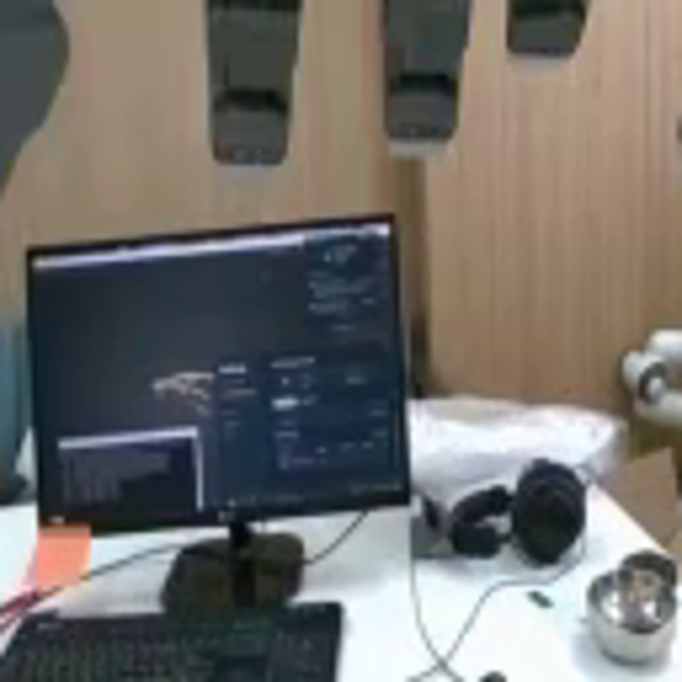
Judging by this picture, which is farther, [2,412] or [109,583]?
[2,412]

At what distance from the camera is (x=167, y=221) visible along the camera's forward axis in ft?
8.856

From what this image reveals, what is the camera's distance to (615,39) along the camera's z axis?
2.582 meters

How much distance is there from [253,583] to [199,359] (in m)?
0.255

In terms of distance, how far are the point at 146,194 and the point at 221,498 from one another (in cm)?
177.4

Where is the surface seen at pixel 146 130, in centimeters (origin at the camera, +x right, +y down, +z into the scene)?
(-69.2, -57.1, 264.9)

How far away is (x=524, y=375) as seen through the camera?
8.841ft

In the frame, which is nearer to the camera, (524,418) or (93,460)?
(93,460)

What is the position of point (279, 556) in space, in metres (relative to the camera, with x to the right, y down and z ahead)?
(-0.091, 0.247, 1.137)

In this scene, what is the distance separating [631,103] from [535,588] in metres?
2.019

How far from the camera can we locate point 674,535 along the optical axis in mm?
2283

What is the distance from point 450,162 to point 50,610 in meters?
1.841

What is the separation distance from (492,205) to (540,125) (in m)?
0.281

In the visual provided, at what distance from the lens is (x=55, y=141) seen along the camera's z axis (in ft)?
8.600

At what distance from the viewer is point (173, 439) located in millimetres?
1081

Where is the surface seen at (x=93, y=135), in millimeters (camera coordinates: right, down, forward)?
(-874, -551, 2632)

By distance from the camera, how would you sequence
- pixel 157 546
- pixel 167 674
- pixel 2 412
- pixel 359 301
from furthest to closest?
pixel 2 412, pixel 157 546, pixel 359 301, pixel 167 674

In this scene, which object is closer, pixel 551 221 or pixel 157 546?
pixel 157 546

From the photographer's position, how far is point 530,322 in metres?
2.670

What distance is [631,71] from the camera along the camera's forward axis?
2.606m

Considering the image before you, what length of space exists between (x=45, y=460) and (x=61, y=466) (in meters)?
0.023

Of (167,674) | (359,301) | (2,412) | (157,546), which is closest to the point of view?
(167,674)

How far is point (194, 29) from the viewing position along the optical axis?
8.591 feet
